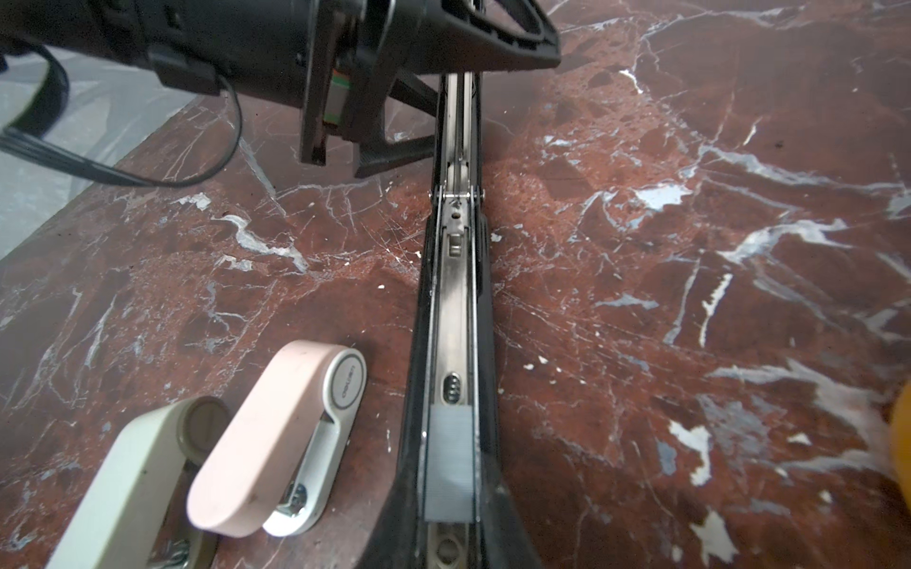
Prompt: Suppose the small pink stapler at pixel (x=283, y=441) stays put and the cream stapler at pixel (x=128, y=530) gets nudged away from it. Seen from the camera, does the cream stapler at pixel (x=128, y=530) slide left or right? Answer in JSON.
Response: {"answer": "left"}

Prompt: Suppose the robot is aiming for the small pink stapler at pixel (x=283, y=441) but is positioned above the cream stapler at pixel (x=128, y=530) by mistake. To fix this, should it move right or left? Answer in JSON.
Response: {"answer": "right"}

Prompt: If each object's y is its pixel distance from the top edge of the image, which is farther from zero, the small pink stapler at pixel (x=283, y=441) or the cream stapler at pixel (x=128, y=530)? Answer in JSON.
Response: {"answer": "the cream stapler"}

